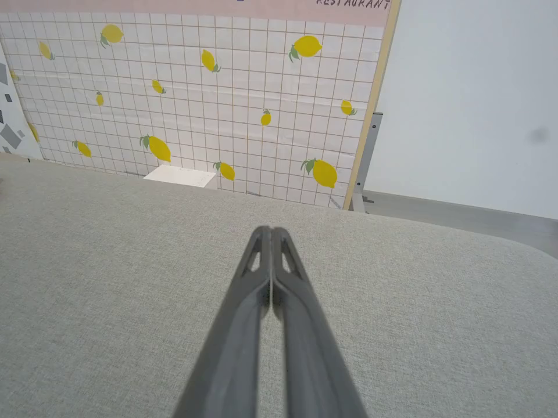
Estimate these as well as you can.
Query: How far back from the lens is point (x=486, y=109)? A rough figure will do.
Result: ~89 cm.
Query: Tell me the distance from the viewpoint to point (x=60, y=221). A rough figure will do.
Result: ~36 cm.
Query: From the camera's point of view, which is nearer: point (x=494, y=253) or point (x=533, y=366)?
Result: Point (x=533, y=366).
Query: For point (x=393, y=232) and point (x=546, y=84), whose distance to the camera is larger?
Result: Point (x=546, y=84).
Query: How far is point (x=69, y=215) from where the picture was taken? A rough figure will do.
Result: ~37 cm.
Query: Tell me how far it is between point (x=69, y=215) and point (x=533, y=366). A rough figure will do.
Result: ~54 cm.
